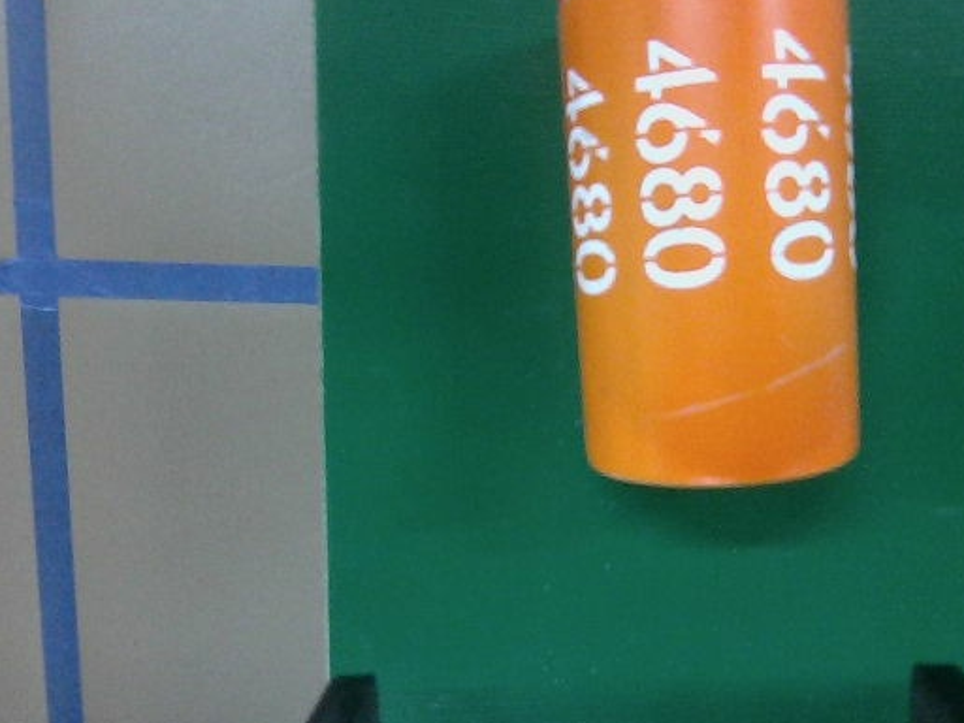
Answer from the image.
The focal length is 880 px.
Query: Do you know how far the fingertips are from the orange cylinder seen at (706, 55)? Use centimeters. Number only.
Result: 10.9
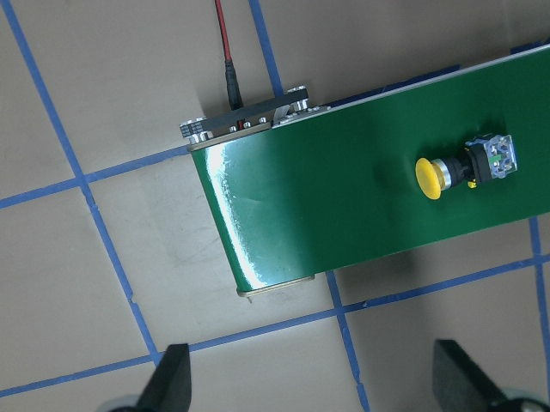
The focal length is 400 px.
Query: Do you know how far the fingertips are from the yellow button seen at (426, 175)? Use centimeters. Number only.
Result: 24.3
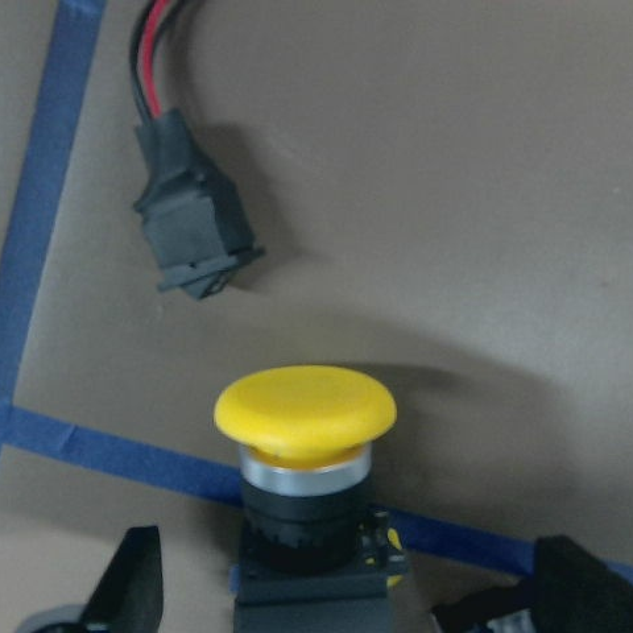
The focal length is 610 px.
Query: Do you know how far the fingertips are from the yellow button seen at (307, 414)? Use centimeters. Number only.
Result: 5.3
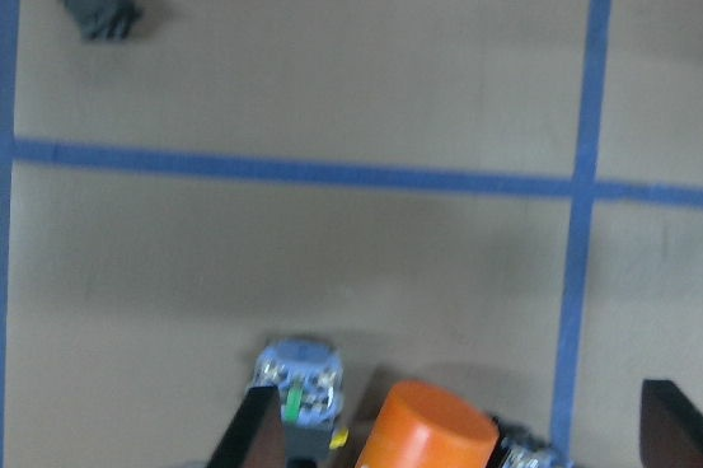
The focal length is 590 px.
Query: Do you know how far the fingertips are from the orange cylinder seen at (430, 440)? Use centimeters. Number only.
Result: 6.4
